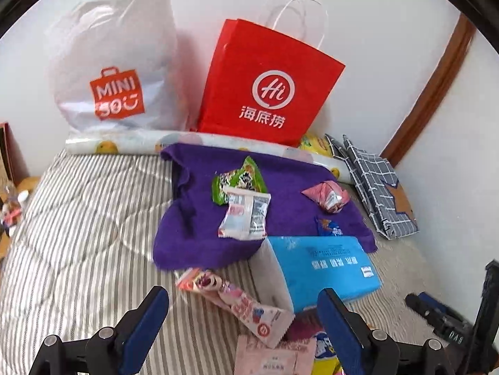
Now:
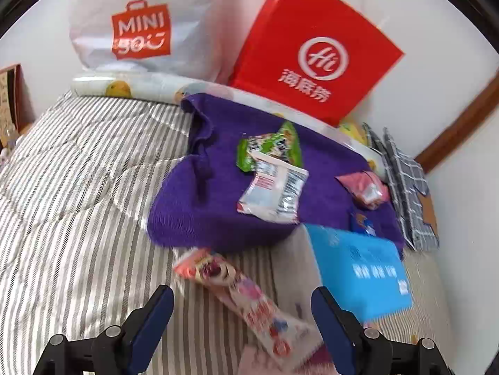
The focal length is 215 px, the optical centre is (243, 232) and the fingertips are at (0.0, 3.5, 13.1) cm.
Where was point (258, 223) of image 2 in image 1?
[236, 243]
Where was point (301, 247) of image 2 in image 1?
[267, 255]
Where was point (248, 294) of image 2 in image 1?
[232, 294]
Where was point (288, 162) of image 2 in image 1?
[253, 190]
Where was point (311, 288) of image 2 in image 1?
[281, 284]
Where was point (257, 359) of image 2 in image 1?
[249, 343]
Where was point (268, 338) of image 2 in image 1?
[253, 324]
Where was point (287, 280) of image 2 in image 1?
[263, 280]
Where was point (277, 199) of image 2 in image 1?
[248, 222]
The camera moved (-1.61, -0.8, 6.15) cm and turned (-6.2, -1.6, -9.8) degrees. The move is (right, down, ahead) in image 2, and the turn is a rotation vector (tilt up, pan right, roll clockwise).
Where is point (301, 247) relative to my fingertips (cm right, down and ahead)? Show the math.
Match in image 1: (267, 255)
Lens distortion: small
Corrected for the turn = (267, 255) rotated by (6.2, 1.6, 9.8) degrees = (271, 236)
Disparity in x = 271 - 301 = -30 px
Pixels from centre = 271 - 243 = 28 px
Depth = (focal length · move right - pixels from centre · move ahead) / disparity = (215 · (-1.61) - 28 · 6.15) / (-30) = (-346.15 - 172.2) / (-30) = -518.35 / (-30) = 17.3 cm
Right of the camera ≈ 4.8 cm
Down from the camera ≈ 1.3 cm
From the fingertips = (right, down, depth) - fingertips = (4.8, 1.3, 17.3) - (0.0, 3.5, 13.1) = (4.8, -2.2, 4.2) cm
Is that point where the fingertips would close? no
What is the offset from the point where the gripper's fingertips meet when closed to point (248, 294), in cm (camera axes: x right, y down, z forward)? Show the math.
Match in image 1: (232, 294)
Lens distortion: small
Corrected for the turn = (232, 294) rotated by (6.2, 1.6, 9.8) degrees = (230, 267)
Disparity in y = 267 - 294 = -27 px
Pixels from centre = 267 - 232 = 35 px
Depth = (focal length · move down - pixels from centre · move ahead) / disparity = (215 · (-0.8) - 35 · 6.15) / (-27) = (-172 - 215.25) / (-27) = -387.25 / (-27) = 14.3 cm
Right of the camera ≈ 0.3 cm
Down from the camera ≈ 4.3 cm
From the fingertips = (right, down, depth) - fingertips = (0.3, 4.3, 14.3) - (0.0, 3.5, 13.1) = (0.3, 0.8, 1.2) cm
Is that point where the fingertips would close? maybe
